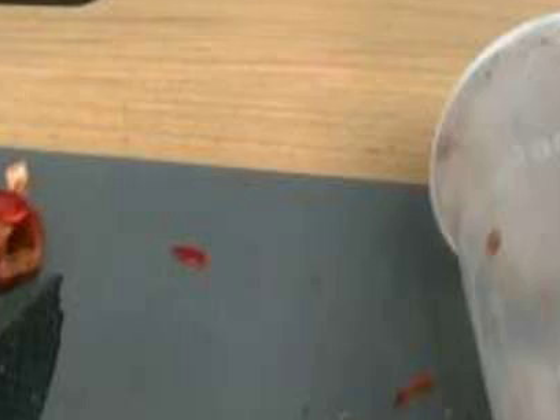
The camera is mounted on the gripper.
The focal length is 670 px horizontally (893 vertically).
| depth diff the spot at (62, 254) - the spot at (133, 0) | -7.9 in |
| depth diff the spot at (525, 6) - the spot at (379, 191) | 6.8 in |
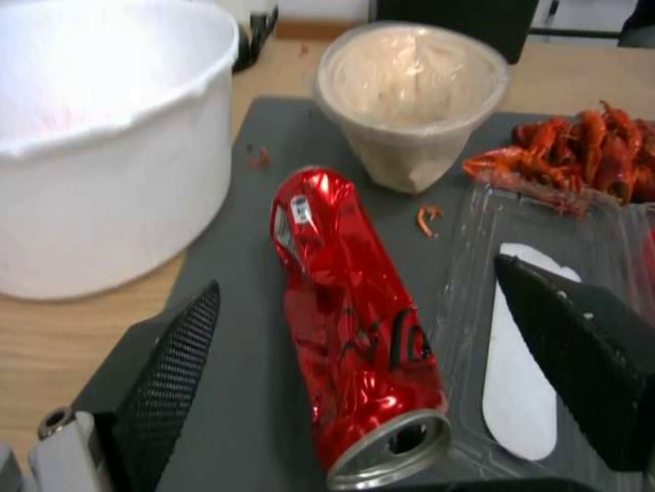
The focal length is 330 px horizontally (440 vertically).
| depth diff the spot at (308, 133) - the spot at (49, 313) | 5.6 in |
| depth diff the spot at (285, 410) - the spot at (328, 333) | 1.1 in |
